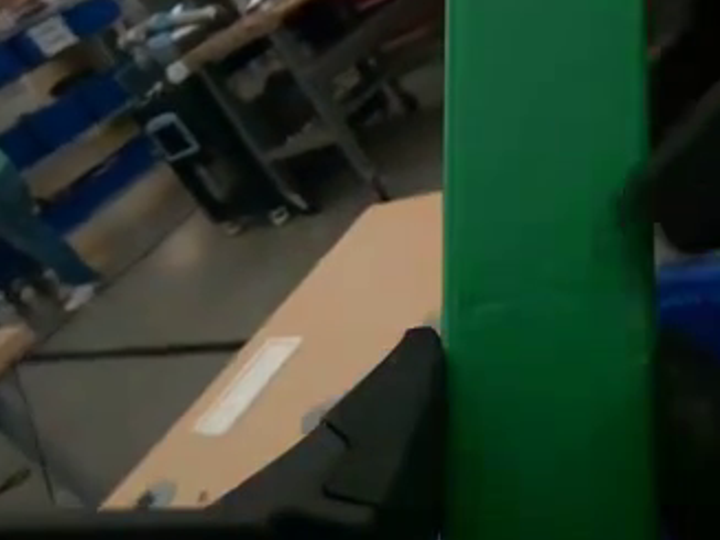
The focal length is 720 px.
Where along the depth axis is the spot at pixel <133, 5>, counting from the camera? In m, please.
4.919 m
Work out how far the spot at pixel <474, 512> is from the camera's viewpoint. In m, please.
0.093 m
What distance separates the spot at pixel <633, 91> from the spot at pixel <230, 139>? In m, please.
4.135 m
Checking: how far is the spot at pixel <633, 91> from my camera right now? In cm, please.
9.5 cm
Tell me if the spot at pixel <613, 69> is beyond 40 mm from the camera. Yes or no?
yes
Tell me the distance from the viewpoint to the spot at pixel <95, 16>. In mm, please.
5380 mm
